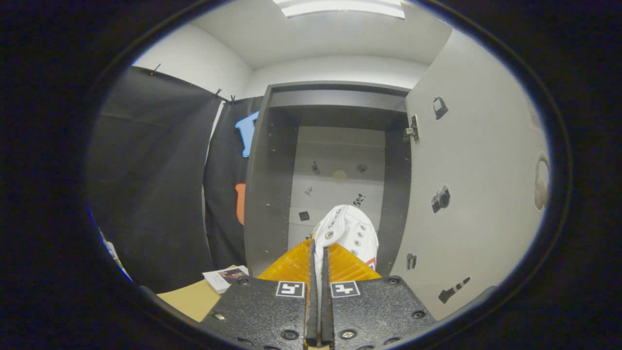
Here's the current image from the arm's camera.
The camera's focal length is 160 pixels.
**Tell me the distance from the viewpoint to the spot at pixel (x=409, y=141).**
316 mm

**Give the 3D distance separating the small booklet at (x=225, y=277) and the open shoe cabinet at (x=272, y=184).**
617 mm

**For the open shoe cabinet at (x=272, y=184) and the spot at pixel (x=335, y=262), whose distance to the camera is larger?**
the open shoe cabinet at (x=272, y=184)

